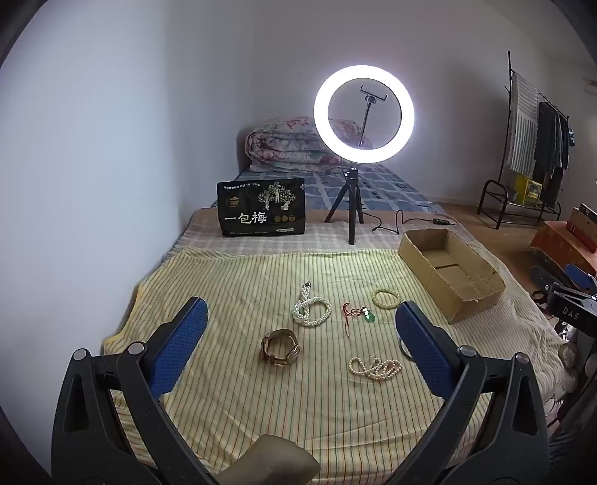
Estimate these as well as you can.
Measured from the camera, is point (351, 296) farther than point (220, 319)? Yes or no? yes
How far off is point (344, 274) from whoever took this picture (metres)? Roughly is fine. 0.49 m
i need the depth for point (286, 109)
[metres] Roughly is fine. 1.56 m
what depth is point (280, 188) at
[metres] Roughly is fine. 0.60 m
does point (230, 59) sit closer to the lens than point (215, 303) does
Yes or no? no
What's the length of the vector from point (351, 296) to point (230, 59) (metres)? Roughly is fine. 1.17 m
